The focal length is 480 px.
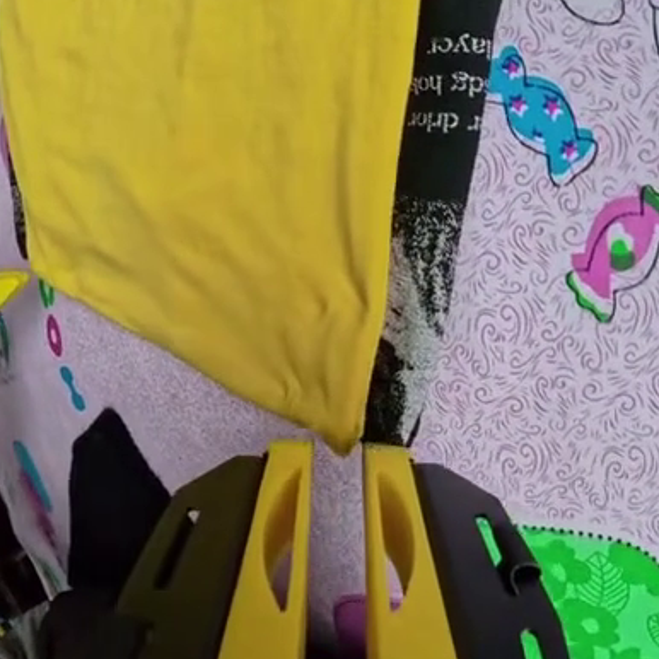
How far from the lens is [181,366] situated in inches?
10.44

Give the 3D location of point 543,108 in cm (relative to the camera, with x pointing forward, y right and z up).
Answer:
(12.3, 5.9, 6.5)

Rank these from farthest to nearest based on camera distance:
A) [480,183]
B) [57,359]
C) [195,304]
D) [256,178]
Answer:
[57,359] → [195,304] → [256,178] → [480,183]

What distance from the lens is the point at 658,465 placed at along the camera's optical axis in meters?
0.121

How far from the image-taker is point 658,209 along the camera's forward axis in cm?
11.0

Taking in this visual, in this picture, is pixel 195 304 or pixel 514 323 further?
pixel 195 304

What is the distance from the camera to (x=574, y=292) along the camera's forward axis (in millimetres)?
130

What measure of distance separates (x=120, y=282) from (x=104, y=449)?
0.185 metres

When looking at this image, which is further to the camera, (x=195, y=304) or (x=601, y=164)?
(x=195, y=304)

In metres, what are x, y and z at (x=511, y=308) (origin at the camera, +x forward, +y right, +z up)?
(0.143, 0.056, 0.008)

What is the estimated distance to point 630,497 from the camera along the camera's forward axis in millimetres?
128

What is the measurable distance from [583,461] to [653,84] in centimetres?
11.4

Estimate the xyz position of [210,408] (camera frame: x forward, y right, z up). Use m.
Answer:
(0.260, -0.067, -0.043)

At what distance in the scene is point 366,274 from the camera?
0.150 metres

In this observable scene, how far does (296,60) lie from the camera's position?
0.473 feet

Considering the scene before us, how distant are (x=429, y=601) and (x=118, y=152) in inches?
8.81

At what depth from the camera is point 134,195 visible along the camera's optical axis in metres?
0.208

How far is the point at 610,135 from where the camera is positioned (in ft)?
0.374

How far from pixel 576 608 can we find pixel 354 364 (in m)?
0.126

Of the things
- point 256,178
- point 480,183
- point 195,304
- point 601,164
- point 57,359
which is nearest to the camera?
point 601,164

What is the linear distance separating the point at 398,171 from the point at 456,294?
0.140 feet

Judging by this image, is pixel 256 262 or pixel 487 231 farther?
pixel 256 262

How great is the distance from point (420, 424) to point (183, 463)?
0.190 metres
